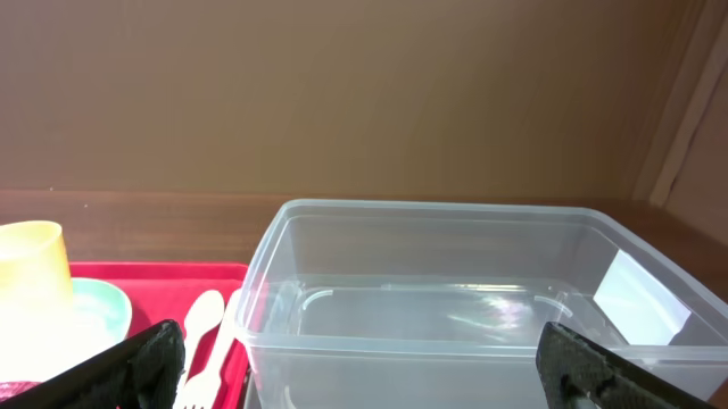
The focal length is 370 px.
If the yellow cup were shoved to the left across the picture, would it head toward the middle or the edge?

the edge

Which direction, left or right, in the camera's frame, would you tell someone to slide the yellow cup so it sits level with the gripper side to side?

right

